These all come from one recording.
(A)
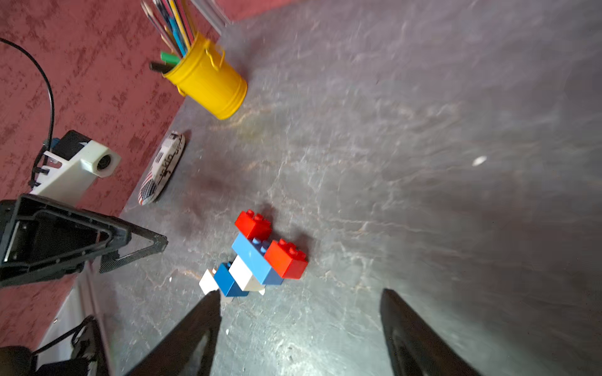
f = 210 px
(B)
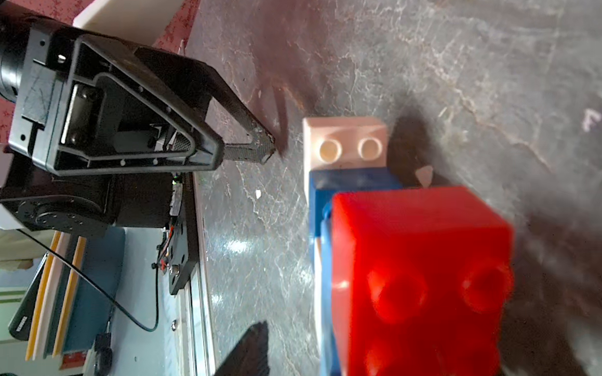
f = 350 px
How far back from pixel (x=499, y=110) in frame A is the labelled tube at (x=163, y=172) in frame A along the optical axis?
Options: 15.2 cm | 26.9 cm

26.9 cm

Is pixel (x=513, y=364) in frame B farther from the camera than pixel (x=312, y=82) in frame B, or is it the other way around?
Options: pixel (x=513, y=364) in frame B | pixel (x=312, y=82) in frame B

pixel (x=312, y=82) in frame B

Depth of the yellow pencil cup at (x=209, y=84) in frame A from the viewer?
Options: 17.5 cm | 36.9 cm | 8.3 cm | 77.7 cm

36.9 cm

